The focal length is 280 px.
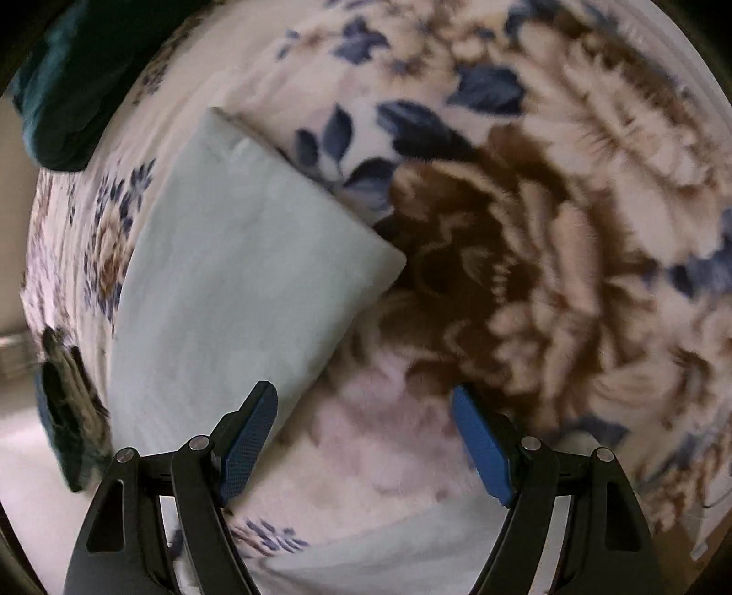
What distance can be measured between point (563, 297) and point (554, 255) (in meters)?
0.015

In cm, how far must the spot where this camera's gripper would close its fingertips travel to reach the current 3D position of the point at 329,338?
3.5

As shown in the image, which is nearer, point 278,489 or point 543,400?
point 543,400

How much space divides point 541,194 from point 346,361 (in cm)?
10.5

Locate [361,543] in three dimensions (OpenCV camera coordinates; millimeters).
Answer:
(-4, 149, 131)

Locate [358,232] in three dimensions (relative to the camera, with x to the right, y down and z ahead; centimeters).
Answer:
(-0.3, -2.7, 9.7)

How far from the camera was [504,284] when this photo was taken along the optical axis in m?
0.093

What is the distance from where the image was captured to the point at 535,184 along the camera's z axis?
80 millimetres

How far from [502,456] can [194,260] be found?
0.166 m

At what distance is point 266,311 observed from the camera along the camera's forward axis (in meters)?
0.118

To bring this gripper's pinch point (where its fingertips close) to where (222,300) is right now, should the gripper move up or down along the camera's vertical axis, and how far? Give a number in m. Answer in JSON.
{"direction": "up", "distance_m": 0.040}

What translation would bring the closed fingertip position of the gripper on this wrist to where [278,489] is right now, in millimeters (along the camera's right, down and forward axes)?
(-58, 79, 17)

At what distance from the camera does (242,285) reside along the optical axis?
0.405 ft

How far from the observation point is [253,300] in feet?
0.396

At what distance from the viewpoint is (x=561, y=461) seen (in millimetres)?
61

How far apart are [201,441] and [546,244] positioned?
0.424 feet

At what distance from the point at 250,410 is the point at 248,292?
0.185ft

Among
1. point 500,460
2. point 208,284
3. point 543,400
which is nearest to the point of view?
point 500,460

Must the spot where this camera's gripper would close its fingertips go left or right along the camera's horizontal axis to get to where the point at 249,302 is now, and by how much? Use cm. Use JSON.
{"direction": "left", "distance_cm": 5.6}

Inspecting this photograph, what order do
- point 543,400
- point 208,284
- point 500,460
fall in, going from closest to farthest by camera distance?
point 500,460 → point 543,400 → point 208,284

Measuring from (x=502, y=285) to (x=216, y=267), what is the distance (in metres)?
0.131

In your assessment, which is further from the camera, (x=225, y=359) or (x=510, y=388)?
(x=225, y=359)

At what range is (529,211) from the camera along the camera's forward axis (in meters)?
0.084

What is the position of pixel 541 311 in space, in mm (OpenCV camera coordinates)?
(63, 1, 87)

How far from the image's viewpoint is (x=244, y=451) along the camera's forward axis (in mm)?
77

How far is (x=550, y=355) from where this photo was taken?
87 mm

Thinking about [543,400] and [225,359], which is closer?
[543,400]
